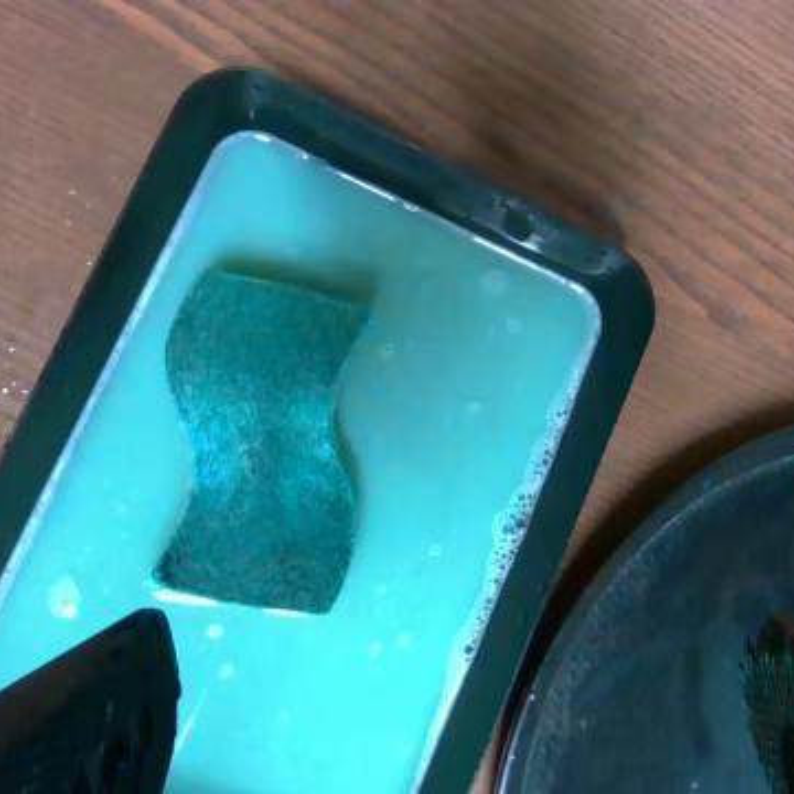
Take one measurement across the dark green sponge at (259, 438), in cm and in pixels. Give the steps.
Physical size: about 11.3 cm
Endpoints: (249, 603), (270, 282)
Size in the image = sqrt((270 - 249)^2 + (603 - 282)^2) = 322 px
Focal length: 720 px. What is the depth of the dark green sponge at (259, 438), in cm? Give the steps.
Depth = focal length * physical size / size in the image = 720 * 11.3 / 322 = 25.3 cm
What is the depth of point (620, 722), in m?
0.300
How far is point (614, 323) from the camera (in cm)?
29.5
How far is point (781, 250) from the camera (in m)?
0.331
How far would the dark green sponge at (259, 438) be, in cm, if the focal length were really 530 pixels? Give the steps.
Depth = focal length * physical size / size in the image = 530 * 11.3 / 322 = 18.6 cm
